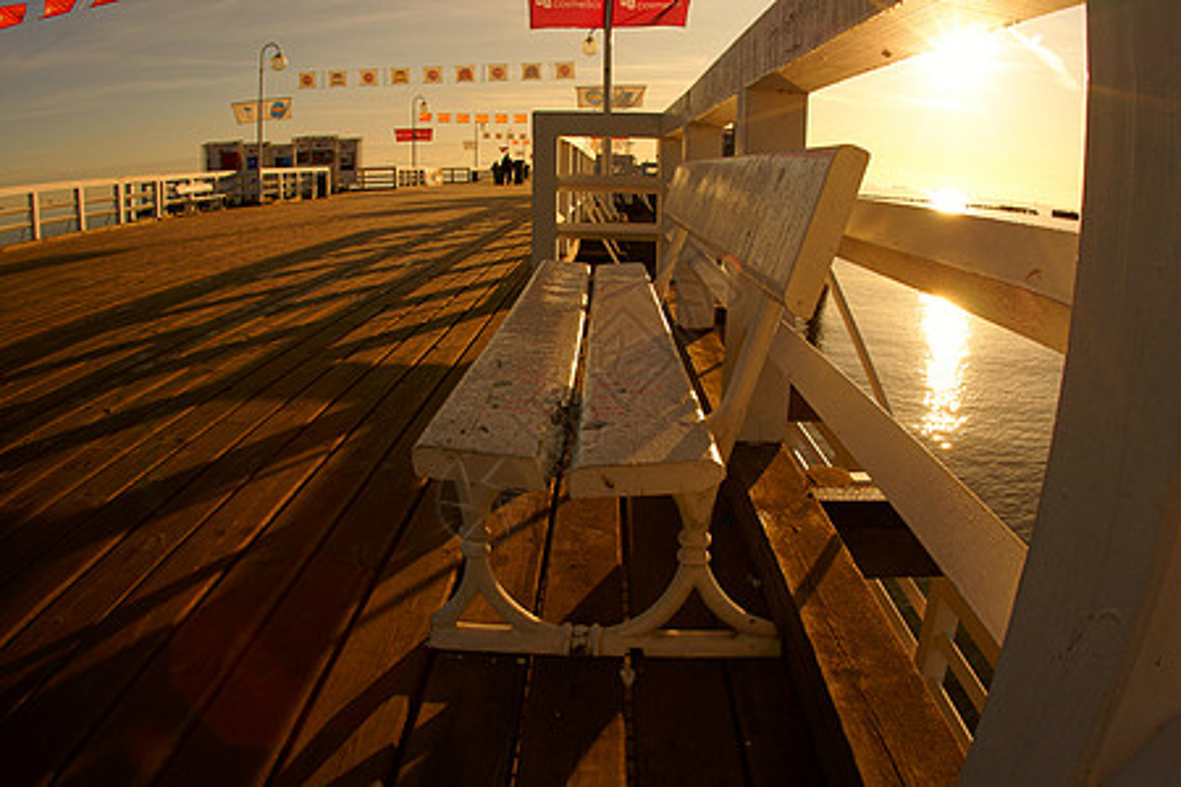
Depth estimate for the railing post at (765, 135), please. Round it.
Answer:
3.3 m
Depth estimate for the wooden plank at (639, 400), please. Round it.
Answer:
2.5 m
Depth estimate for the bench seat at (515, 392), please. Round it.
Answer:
2.5 m
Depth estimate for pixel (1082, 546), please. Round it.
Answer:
1.4 m
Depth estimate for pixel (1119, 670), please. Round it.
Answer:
1.3 m
